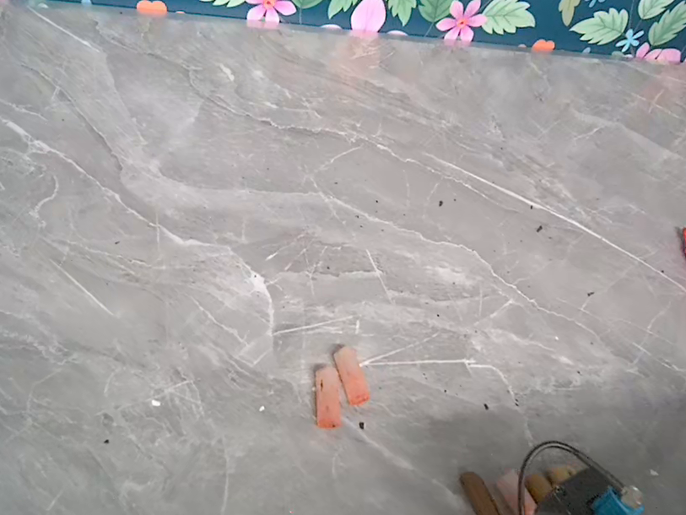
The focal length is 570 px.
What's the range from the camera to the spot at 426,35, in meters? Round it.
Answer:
Approx. 0.70 m.
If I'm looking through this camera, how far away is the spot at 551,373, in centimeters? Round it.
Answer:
Approx. 46 cm.
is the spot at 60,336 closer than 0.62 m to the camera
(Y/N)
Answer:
Y.
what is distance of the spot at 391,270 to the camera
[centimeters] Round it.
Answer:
Approx. 47 cm.
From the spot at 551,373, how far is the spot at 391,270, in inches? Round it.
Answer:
Approx. 6 in.
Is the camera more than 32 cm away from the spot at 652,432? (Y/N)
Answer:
Y.
